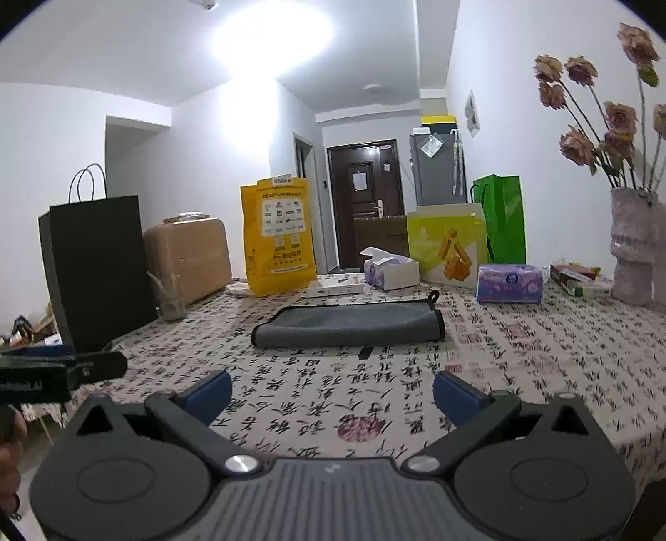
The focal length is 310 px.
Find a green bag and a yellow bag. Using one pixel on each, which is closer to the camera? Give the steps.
Green bag: at (498, 194), depth ≈ 62.8 cm
Yellow bag: at (276, 209), depth ≈ 73.5 cm
Compare the depths: 62.8 < 73.5
Closer: green bag
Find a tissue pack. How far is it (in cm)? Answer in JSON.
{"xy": [500, 282], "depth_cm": 52.3}
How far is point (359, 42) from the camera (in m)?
2.241
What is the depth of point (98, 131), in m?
2.003
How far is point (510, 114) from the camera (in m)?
1.209
